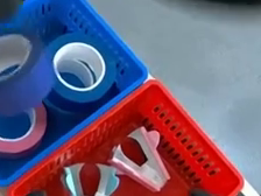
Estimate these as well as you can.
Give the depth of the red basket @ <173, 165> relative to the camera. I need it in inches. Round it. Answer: 13
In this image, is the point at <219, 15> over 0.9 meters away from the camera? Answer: yes
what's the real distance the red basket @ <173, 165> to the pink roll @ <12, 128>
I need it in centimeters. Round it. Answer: 15
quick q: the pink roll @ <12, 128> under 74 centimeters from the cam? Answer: yes
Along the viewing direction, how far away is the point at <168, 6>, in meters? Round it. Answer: 1.51
